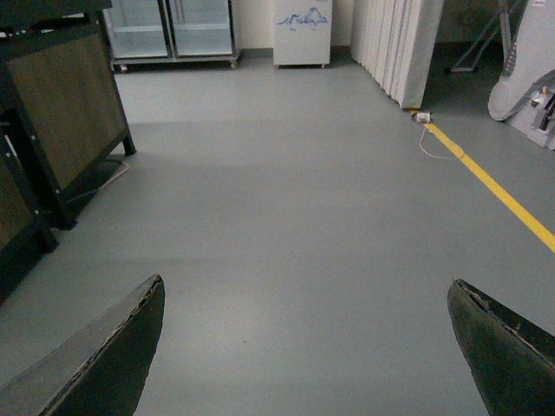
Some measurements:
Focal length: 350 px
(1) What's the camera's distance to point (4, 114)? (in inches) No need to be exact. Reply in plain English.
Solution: The range from the camera to point (4, 114) is 41 in.
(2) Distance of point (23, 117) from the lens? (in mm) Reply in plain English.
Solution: In camera coordinates, point (23, 117) has a depth of 1053 mm.
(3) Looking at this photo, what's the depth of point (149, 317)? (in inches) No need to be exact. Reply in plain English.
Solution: Measured from the camera, point (149, 317) is 3 in away.
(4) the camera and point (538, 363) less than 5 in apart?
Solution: yes
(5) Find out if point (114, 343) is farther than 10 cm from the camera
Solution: no
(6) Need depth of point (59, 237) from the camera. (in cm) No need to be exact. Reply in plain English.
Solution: Seen from the camera, point (59, 237) lies at a depth of 117 cm.
